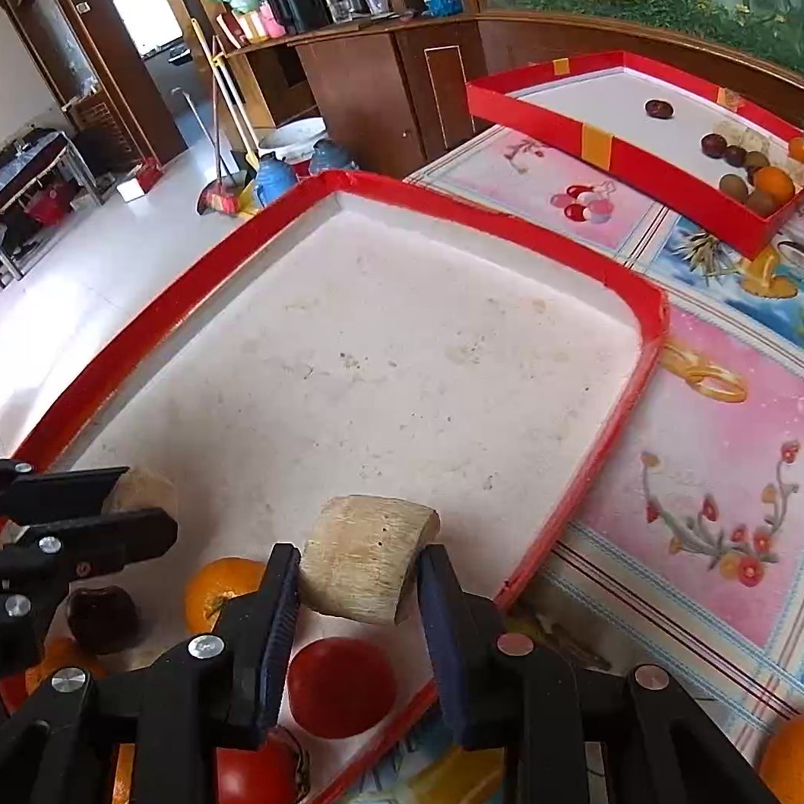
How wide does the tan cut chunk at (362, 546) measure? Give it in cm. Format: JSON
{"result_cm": 2.7}
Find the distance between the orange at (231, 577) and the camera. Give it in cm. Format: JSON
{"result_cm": 13.7}
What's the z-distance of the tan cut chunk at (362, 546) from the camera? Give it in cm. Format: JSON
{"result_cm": 11.1}
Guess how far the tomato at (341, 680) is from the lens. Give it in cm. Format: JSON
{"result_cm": 11.8}
